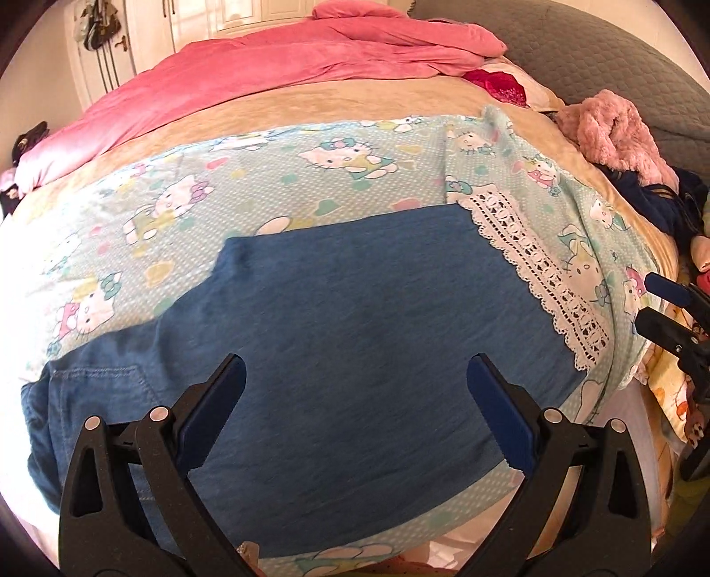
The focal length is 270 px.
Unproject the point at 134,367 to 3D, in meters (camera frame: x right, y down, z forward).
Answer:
(-0.166, 0.064, 0.150)

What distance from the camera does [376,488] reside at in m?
0.125

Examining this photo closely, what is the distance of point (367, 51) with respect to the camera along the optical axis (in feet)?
2.083

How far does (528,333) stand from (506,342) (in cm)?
2.2

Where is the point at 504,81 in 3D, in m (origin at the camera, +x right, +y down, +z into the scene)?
(0.523, -0.709, 0.652)

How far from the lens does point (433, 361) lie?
0.169m

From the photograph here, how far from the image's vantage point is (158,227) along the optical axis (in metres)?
0.250

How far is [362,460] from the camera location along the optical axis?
0.136 meters

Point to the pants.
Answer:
(355,355)

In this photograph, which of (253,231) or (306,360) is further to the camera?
(253,231)

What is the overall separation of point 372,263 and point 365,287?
2.4cm

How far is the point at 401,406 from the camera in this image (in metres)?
0.152

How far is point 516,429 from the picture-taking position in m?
0.065

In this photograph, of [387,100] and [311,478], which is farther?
[387,100]

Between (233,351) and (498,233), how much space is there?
0.816ft

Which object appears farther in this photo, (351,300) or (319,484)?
(351,300)

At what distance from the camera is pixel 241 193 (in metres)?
0.279

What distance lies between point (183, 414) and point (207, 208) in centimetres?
25.9
